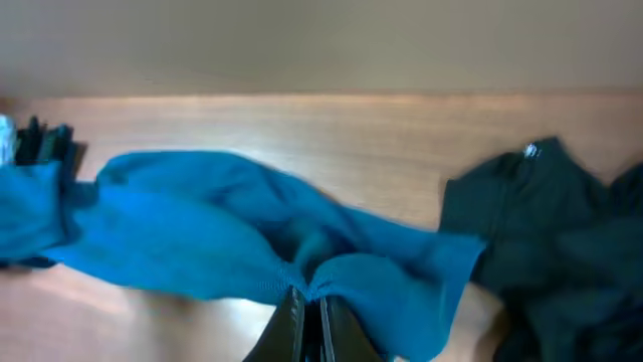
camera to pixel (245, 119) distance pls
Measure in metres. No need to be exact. Approx. 0.53 metres
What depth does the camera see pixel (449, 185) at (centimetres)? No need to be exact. Approx. 39 centimetres
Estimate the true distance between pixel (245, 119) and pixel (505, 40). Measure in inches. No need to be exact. Approx. 15 inches
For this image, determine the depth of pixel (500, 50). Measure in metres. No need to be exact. Approx. 0.34 metres
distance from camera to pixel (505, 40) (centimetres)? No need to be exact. Approx. 32 centimetres
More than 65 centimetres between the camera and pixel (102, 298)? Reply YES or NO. NO
